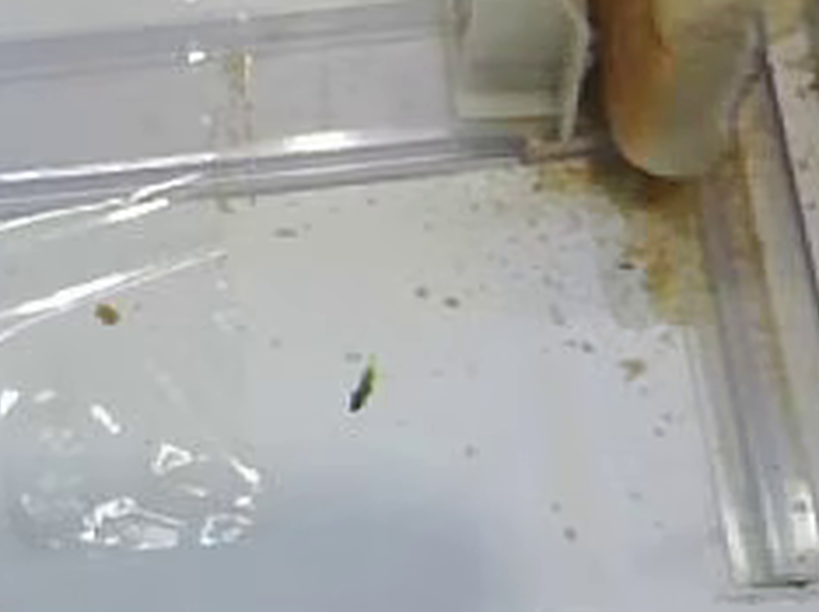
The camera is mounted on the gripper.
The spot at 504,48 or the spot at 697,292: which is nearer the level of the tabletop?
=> the spot at 697,292
